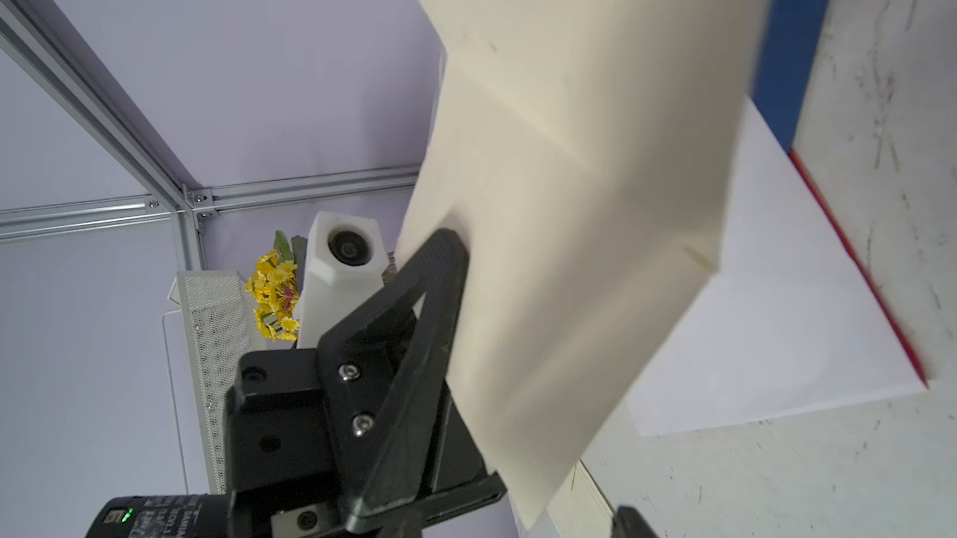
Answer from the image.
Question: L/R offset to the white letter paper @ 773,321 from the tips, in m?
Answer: 0.11 m right

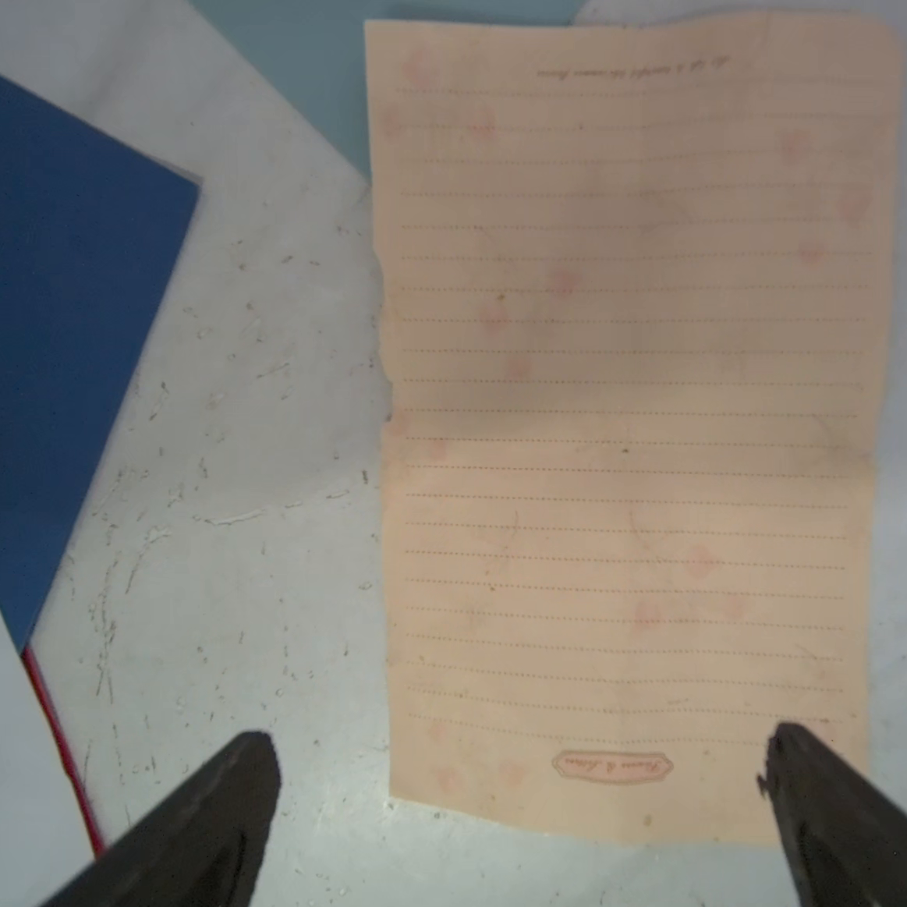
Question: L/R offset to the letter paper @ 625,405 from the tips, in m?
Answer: 0.03 m right

